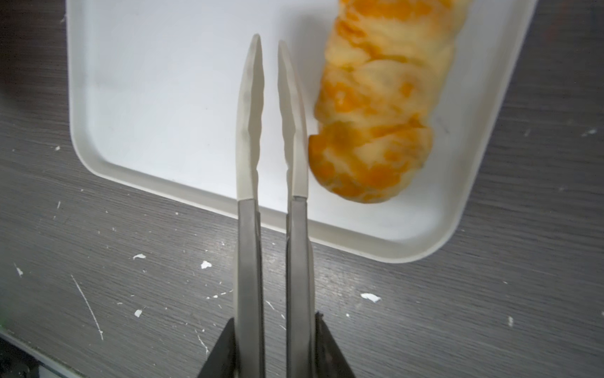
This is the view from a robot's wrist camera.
Input: Estimate how far point (532, 28) lies from point (161, 194) in the physical scene. No need to be exact.
Output: 25 centimetres
Input: what is distance of point (49, 267) to the camera
No need to be exact.
Output: Depth: 25 centimetres.
Input: Find the depth of point (232, 21). No need to be exact.
Output: Maybe 16 centimetres.
Input: checking depth order, point (424, 283) or point (382, 107) nearer the camera?
Output: Point (382, 107), it seems.
Input: Distance from camera to point (532, 28): does it exceed 6 centimetres?
Output: yes
Input: Estimate how far point (424, 283) lies from point (382, 107) in the physical scene. No need to be exact.
Output: Roughly 12 centimetres in a straight line.
Input: What is the distance between the camera and point (375, 131)? No need to be exact.
Output: 11 centimetres or so.
Input: Depth to point (161, 194), please. No need to be exact.
Output: About 18 centimetres from the camera.
